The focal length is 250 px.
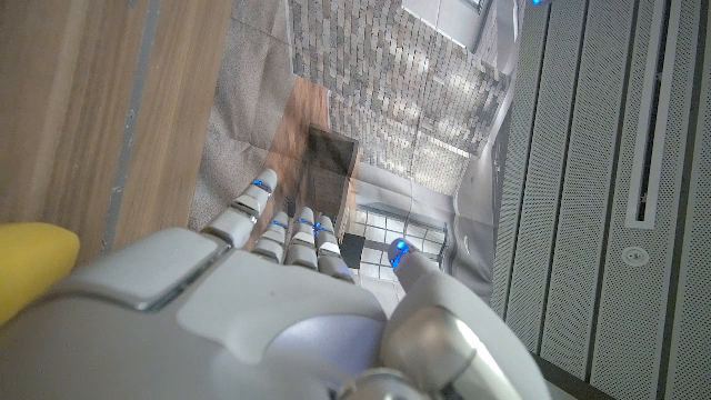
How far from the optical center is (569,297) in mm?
1186

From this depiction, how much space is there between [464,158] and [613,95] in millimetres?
1057

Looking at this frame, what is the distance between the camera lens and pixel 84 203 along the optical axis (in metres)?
0.18

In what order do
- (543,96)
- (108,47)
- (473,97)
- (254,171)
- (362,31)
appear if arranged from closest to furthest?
(108,47)
(254,171)
(362,31)
(473,97)
(543,96)

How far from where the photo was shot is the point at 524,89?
1.58 metres

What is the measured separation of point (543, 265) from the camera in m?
1.31

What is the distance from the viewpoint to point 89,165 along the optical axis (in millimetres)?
178

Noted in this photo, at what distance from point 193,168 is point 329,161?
270 millimetres

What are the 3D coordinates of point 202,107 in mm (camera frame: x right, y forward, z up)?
(-248, 413, 153)

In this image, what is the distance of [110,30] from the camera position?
0.17 meters

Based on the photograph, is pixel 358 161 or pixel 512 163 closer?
pixel 358 161

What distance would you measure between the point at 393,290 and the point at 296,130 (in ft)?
1.44

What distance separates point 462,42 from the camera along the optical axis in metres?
0.74

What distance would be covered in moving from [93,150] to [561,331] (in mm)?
1687

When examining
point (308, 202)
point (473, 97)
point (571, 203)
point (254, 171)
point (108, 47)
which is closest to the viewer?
point (108, 47)

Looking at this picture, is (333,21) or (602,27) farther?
(602,27)

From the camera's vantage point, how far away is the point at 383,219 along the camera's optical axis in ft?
2.08

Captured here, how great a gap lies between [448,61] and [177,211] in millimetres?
756

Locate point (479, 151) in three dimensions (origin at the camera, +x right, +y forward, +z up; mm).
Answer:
(394, 755, 154)

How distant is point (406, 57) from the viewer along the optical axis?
0.66 m

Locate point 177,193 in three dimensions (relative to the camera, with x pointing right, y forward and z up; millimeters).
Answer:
(-263, 373, 17)

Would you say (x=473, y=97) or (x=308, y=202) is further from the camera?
(x=473, y=97)

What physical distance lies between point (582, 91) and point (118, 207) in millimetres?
1854
